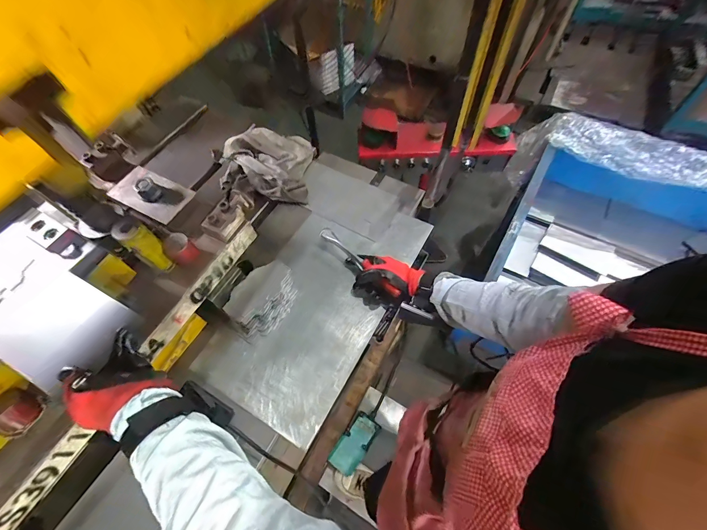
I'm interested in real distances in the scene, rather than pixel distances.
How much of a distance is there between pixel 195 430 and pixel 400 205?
0.599 meters

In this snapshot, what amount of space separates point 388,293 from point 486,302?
17.7 centimetres

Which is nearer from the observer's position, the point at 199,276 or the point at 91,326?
the point at 91,326

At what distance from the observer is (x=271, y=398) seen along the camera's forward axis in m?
0.559

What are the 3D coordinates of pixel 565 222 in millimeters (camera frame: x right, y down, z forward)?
(961, -195, 1476)

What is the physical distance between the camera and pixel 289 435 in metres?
0.528

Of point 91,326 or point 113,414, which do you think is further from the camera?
point 91,326

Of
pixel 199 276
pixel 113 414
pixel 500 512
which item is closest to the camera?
pixel 500 512

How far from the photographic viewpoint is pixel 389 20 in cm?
206.5

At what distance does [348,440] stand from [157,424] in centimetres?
98.8

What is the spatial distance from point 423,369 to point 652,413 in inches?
51.82

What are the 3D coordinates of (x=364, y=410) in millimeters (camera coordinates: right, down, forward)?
(44, 582, 1298)

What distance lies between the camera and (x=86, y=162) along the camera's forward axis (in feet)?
2.086

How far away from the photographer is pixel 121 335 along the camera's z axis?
15.17 inches

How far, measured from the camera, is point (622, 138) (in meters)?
1.239

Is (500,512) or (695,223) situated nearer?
(500,512)

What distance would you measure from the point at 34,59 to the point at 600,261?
170.5cm

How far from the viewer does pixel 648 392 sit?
0.237m

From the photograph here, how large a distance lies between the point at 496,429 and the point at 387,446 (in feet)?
3.706

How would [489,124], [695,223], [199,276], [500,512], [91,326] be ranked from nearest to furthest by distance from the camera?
1. [500,512]
2. [91,326]
3. [199,276]
4. [489,124]
5. [695,223]

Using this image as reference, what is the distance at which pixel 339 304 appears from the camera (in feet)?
2.121

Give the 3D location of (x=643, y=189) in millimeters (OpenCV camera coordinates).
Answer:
(1158, -304, 1300)

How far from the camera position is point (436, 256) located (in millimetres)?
1932
